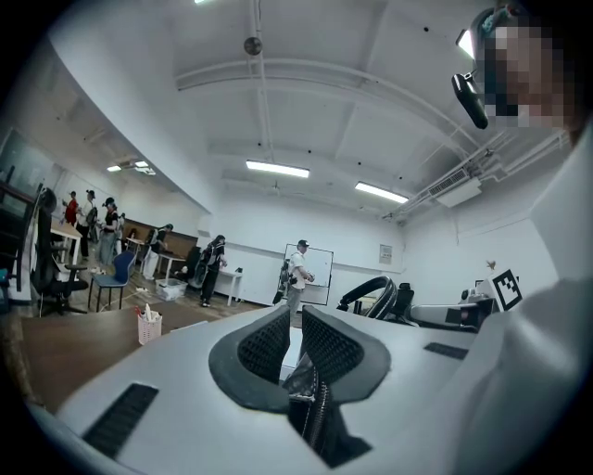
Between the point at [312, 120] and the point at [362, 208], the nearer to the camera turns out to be the point at [312, 120].
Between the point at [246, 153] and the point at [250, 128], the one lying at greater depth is the point at [246, 153].
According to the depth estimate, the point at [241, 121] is 2.2 m from the camera.
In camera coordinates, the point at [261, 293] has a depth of 3.5 m.
